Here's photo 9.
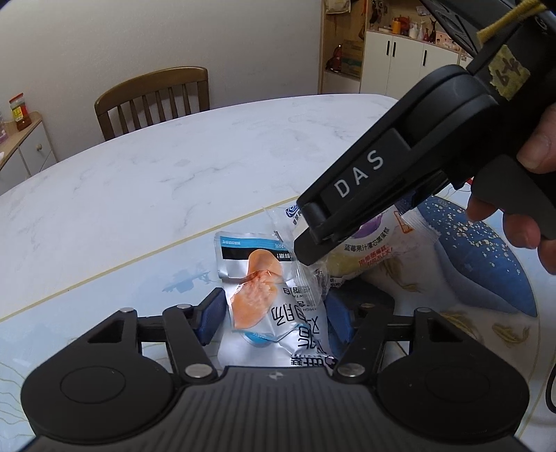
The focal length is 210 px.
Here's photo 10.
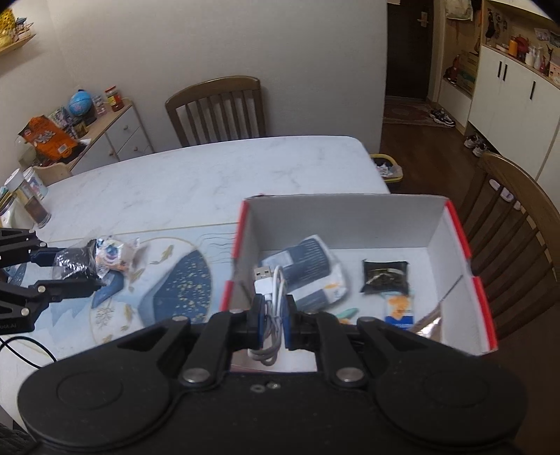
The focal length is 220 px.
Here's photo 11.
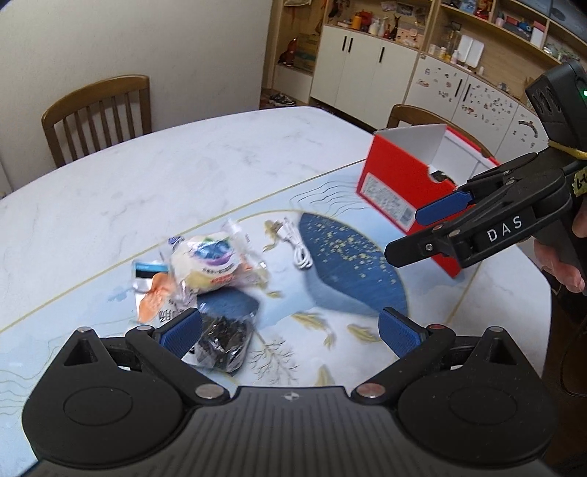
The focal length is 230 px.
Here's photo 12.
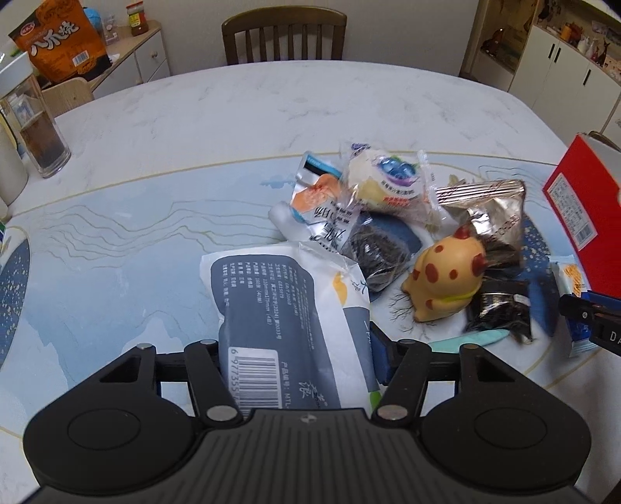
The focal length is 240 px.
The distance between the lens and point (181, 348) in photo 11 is ten centimetres.
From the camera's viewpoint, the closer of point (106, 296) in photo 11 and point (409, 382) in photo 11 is point (409, 382) in photo 11.
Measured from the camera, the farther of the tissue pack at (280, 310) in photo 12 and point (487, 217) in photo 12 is point (487, 217) in photo 12.
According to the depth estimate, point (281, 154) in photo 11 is forty-one centimetres from the camera.
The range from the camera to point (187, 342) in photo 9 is seven centimetres.
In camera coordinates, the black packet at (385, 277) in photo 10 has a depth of twenty-six centimetres.
